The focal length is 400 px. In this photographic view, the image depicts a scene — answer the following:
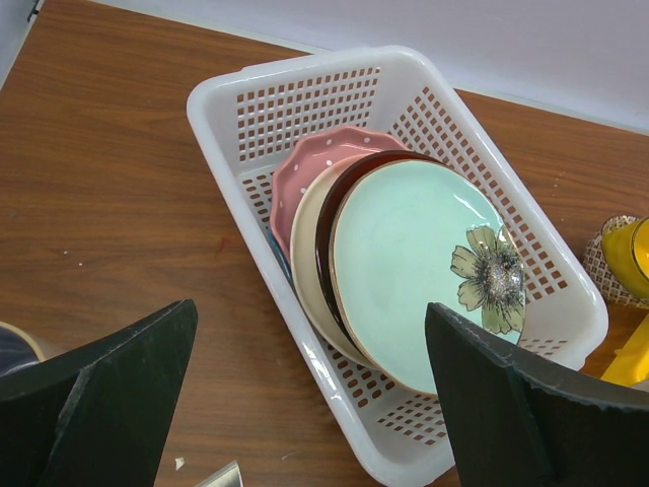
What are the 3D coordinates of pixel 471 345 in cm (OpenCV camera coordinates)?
(3.6, 2.6, 10.2)

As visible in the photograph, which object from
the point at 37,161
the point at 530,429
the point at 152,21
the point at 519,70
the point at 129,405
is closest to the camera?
the point at 530,429

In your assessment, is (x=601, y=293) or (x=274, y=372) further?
(x=601, y=293)

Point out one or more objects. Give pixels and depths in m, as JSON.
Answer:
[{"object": "plates", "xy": [406, 254], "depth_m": 0.331}, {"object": "bin", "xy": [304, 66], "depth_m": 0.364}]

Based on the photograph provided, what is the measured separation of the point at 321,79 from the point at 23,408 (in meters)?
0.374

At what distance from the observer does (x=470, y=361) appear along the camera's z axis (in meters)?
0.103

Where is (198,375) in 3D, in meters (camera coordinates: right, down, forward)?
(-0.112, 0.109, 0.333)

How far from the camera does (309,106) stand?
40.2cm

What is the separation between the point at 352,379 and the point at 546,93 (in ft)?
1.839

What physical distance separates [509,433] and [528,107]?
25.31 inches

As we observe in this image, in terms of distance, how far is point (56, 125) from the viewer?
15.31 inches

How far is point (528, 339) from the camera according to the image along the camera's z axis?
1.218 ft

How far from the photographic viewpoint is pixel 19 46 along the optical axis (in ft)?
1.373

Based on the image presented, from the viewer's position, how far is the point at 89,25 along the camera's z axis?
0.447m

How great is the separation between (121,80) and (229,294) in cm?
27.2

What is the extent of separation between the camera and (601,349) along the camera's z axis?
45.6 centimetres

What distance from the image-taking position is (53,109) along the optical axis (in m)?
0.395
